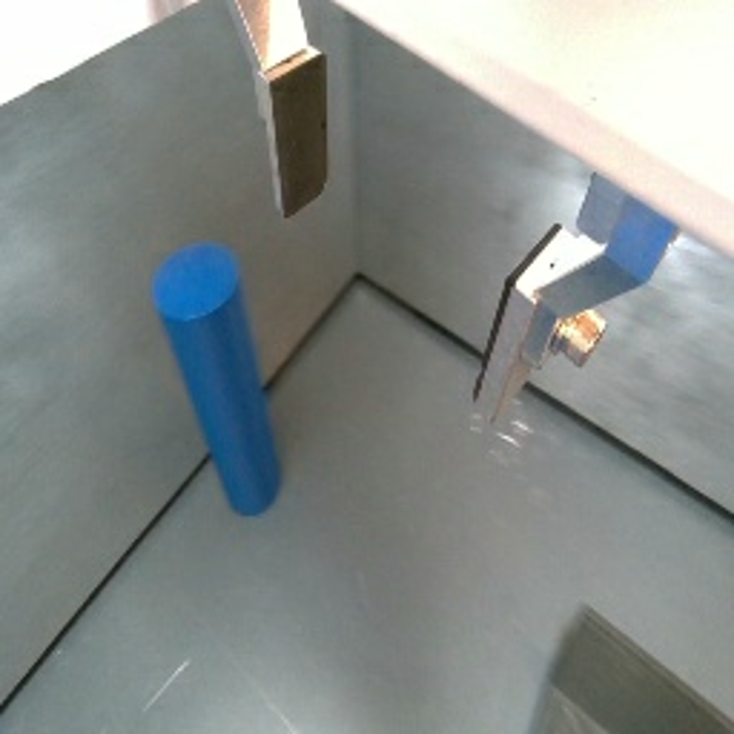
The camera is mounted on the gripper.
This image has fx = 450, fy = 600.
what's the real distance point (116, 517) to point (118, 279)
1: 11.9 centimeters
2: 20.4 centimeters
1: 11.9 centimeters
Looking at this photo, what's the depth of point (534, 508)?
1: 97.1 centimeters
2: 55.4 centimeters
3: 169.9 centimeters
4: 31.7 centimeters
4: 31.7 centimeters
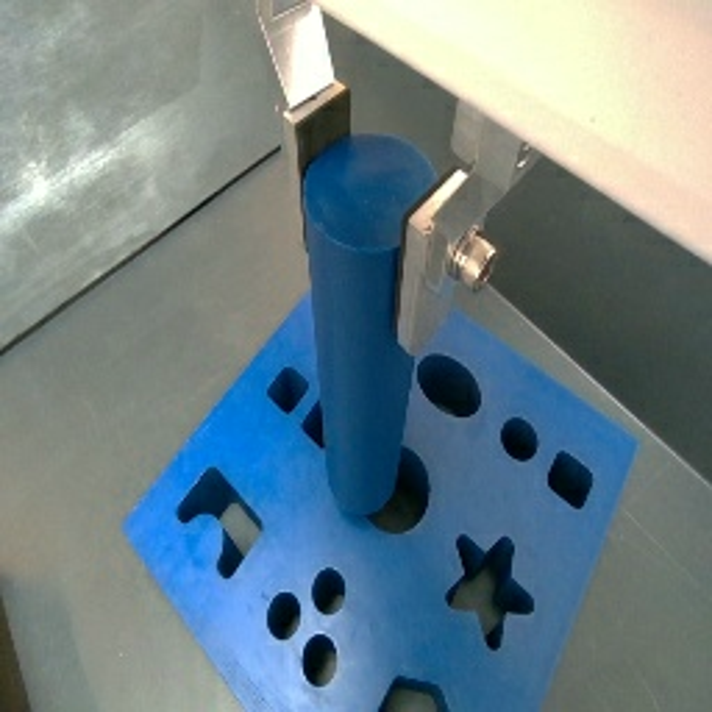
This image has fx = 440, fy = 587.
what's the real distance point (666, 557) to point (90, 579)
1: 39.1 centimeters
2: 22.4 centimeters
1: 39.1 centimeters
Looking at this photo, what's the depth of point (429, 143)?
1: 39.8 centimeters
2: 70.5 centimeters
1: 39.8 centimeters
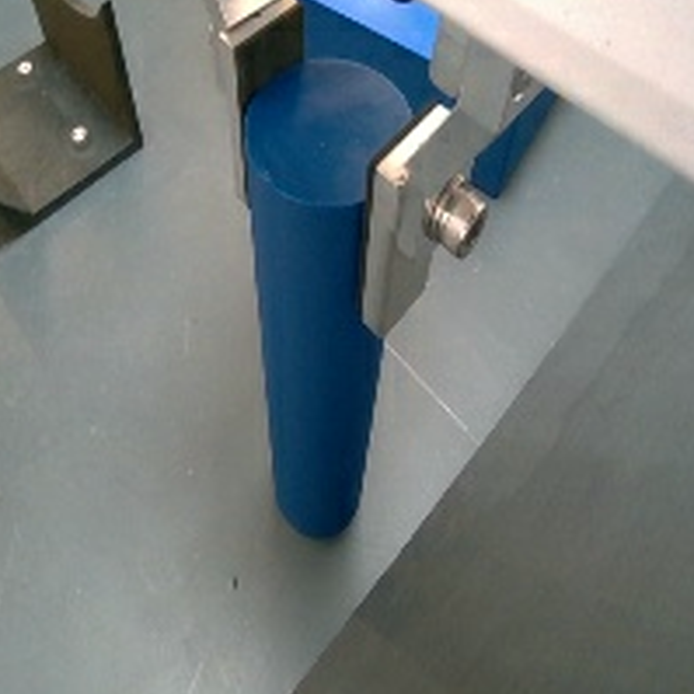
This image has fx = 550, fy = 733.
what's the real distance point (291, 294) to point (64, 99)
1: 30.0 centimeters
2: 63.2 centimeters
1: 30.0 centimeters
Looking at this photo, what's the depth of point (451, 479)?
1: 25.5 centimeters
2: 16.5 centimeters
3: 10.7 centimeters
1: 25.5 centimeters
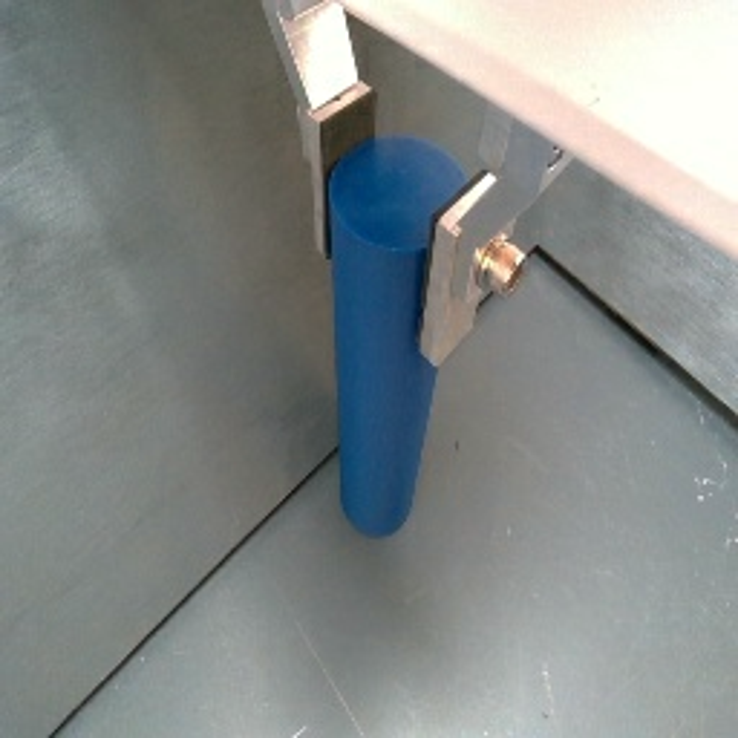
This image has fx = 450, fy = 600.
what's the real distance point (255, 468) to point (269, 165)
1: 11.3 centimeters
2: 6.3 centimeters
1: 11.3 centimeters
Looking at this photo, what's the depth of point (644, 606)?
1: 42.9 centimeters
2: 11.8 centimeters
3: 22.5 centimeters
3: 22.5 centimeters
